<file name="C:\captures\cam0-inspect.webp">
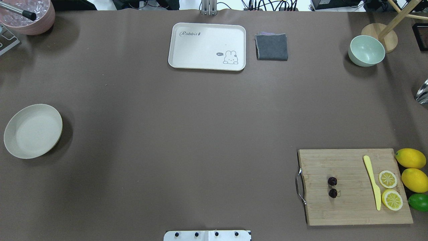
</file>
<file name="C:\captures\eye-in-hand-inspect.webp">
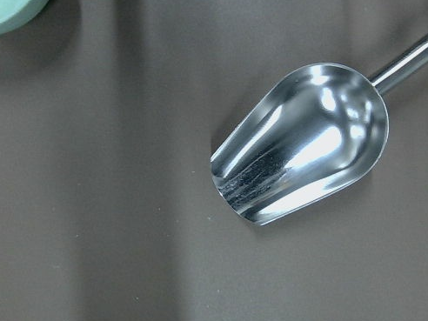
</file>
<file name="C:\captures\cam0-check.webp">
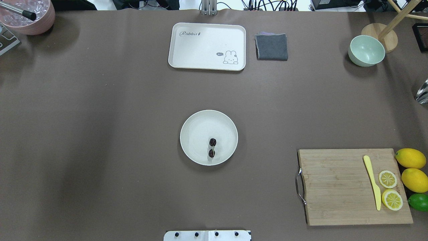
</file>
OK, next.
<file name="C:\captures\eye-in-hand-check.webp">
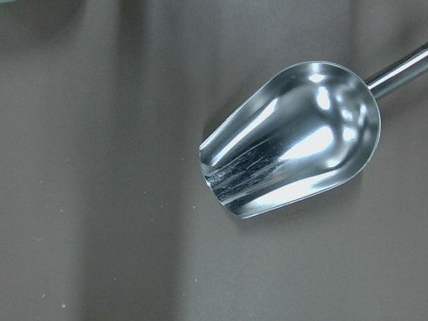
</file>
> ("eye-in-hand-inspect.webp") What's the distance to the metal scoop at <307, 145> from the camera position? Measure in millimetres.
Measured from the camera, the metal scoop at <307, 145> is 324 mm away.
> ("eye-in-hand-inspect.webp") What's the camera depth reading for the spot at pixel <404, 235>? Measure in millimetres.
The spot at pixel <404, 235> is at a depth of 340 mm.
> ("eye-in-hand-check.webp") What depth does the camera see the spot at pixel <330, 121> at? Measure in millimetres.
The range from the camera to the spot at pixel <330, 121> is 315 mm.
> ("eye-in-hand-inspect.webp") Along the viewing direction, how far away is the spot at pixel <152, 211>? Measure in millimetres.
The estimated depth of the spot at pixel <152, 211> from the camera is 352 mm.
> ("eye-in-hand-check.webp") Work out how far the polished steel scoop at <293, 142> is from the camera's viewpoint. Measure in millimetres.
The camera is separated from the polished steel scoop at <293, 142> by 322 mm.
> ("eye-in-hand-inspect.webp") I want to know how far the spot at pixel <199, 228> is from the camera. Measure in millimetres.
The spot at pixel <199, 228> sits 350 mm from the camera.
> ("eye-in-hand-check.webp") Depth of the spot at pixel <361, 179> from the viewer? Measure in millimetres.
The distance from the camera to the spot at pixel <361, 179> is 339 mm.
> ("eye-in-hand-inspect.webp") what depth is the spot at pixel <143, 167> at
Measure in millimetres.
From where the picture was taken, the spot at pixel <143, 167> is about 353 mm away.
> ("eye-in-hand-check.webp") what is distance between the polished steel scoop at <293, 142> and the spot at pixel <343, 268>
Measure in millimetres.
The estimated distance from the spot at pixel <343, 268> to the polished steel scoop at <293, 142> is 120 mm.
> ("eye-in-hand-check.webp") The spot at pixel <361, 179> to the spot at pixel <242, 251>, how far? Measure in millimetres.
Taking depth into account, the spot at pixel <361, 179> and the spot at pixel <242, 251> are 119 mm apart.
